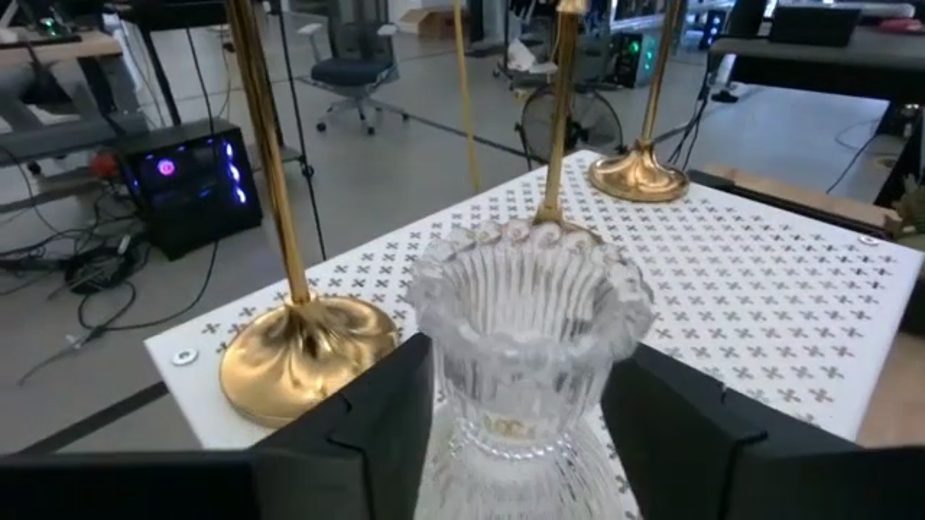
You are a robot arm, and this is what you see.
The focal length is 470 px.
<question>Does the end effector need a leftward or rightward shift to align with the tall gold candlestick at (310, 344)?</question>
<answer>Pretty sure it's left.</answer>
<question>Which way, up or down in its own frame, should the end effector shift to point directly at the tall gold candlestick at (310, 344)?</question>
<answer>The gripper should go down.</answer>
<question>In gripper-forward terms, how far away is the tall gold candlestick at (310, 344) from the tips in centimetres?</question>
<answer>About 4.9 centimetres along the axis.</answer>
